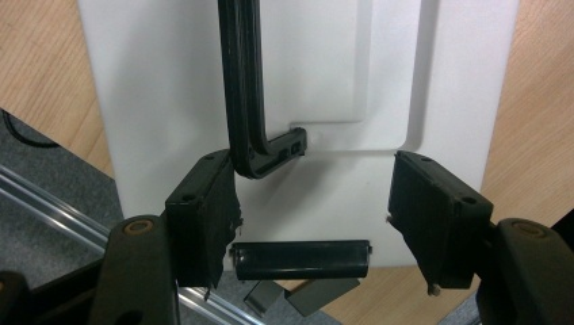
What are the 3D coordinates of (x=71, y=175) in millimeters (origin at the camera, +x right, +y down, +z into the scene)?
(-608, 35, 820)

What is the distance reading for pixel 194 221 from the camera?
6.9cm

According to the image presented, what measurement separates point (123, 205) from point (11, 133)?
0.930m

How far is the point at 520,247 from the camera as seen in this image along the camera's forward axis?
6.2 cm

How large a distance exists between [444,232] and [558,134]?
142mm

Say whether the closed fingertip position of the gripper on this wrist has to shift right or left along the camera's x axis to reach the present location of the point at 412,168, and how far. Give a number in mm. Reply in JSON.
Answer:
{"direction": "right", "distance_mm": 28}

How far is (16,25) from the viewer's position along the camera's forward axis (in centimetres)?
14.2

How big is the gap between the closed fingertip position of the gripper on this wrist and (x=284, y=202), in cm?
3.5

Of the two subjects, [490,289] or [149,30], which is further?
[149,30]

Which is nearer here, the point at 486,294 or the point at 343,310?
the point at 486,294

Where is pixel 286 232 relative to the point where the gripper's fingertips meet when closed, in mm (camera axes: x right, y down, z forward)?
(-10, 28, 36)

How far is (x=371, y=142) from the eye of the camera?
0.138m

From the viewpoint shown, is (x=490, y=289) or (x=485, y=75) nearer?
(x=490, y=289)

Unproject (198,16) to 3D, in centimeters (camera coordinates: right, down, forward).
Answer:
(-3.6, -5.9, 11.8)

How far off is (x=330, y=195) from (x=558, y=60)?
13.4 centimetres

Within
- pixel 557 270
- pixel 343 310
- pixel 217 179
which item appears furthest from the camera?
pixel 343 310

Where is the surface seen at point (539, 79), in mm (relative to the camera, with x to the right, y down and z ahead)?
(130, -43, 150)

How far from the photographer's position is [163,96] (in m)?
0.128

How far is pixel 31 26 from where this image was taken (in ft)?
0.468

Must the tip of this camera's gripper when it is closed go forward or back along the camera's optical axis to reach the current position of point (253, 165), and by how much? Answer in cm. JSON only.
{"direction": "back", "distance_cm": 2.9}

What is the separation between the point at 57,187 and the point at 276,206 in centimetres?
94.7

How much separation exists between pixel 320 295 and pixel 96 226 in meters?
0.906

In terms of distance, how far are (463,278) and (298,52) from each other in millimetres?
100

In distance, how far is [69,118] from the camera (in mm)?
156

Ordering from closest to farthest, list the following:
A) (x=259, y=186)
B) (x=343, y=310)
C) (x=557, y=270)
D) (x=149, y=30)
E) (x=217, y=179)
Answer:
(x=557, y=270) < (x=217, y=179) < (x=149, y=30) < (x=259, y=186) < (x=343, y=310)

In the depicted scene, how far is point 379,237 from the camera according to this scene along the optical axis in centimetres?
15.1

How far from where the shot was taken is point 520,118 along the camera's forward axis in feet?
0.512
